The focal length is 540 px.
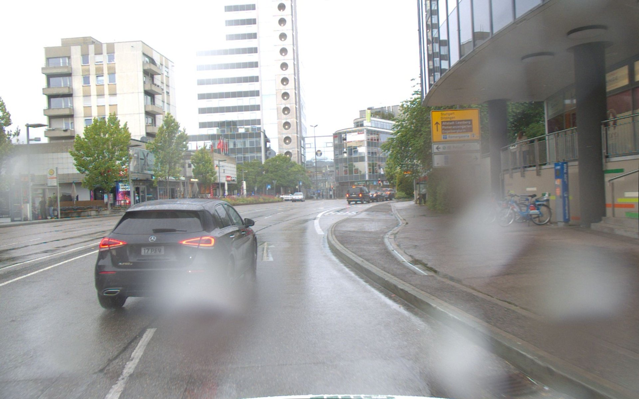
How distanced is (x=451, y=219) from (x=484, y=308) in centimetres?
1714

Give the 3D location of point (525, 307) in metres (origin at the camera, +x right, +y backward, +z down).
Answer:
(2.39, -6.42, 1.26)

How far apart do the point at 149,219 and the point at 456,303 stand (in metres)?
3.85

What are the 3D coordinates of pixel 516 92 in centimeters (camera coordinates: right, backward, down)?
(797, -2237, -411)

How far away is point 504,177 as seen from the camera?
940 inches

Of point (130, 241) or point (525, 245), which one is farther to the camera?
point (525, 245)

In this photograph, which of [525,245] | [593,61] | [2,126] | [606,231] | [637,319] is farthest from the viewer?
[2,126]

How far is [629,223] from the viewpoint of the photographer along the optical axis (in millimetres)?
13256

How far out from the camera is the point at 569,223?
16.2 meters

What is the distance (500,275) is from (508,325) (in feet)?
10.2

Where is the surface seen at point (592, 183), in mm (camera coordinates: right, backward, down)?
(7567, -15178, -347)

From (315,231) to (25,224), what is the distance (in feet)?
65.8

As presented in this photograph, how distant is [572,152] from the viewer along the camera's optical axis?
16674 millimetres

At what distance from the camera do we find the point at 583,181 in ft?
50.5

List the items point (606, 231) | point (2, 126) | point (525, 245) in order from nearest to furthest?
point (525, 245), point (606, 231), point (2, 126)

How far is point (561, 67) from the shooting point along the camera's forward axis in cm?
1802

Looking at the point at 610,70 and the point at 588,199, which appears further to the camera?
the point at 610,70

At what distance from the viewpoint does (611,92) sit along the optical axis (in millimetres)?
18281

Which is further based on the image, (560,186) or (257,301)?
(560,186)

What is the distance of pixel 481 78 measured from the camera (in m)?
19.2

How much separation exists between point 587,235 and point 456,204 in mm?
18282

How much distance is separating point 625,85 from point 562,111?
489 cm

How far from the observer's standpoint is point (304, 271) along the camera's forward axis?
10391 millimetres
